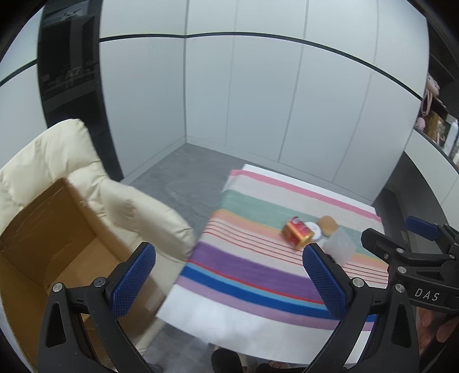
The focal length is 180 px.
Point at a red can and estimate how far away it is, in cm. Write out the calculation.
Pixel: (295, 231)
Endpoints: (288, 241), (305, 224)
Span in the image = √((305 - 288)² + (241 - 224)²) = 24 px
Actual span ≈ 5.4 cm
Depth = focal length · actual span / span in the image = 180 · 5.4 / 24 = 40.5 cm
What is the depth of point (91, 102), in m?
0.646
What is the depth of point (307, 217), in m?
0.463
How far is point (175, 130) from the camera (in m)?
1.453
